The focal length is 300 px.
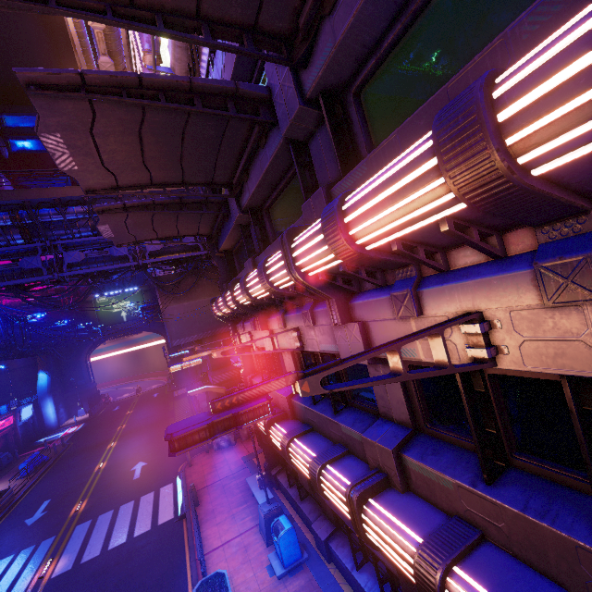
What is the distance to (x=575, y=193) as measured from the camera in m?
2.23

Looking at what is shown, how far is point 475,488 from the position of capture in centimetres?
384

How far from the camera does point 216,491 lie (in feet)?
50.0

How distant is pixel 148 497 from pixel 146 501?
0.47 m

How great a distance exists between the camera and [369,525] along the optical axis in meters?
4.83

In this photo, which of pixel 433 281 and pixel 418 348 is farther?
pixel 418 348

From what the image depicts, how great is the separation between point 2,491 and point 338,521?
24905 millimetres

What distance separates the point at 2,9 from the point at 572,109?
5.96 meters

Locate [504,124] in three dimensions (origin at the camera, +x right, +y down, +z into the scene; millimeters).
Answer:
(1352, -1112, 1918)

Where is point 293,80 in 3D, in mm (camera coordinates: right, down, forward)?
(-41, -3831, 5250)

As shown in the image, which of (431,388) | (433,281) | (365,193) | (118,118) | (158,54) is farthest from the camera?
(158,54)

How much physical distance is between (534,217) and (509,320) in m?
1.05

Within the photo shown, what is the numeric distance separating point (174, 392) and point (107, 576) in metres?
36.9

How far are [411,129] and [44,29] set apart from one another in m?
82.4

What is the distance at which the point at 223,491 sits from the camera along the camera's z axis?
15.1 meters

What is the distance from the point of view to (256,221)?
10008 mm

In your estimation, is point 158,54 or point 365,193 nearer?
point 365,193

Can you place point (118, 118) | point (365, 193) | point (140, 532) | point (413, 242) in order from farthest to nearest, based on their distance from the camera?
1. point (140, 532)
2. point (118, 118)
3. point (413, 242)
4. point (365, 193)

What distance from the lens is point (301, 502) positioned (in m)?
11.6

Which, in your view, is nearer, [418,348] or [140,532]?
[418,348]

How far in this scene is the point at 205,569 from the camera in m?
10.4

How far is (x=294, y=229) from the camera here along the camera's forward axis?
520 cm

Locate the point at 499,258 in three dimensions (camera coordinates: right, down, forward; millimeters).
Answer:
(2117, -389, 3072)
